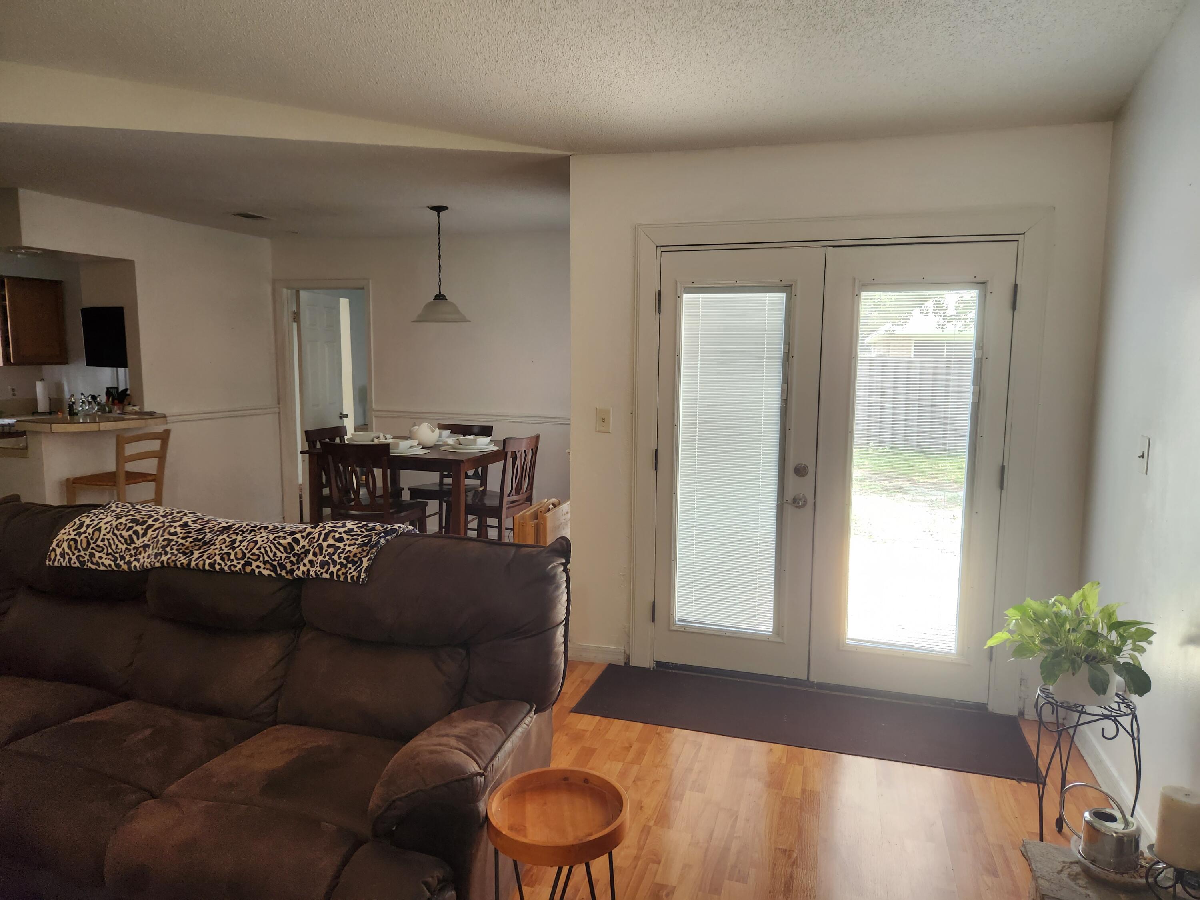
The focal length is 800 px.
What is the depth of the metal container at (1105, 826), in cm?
193.7
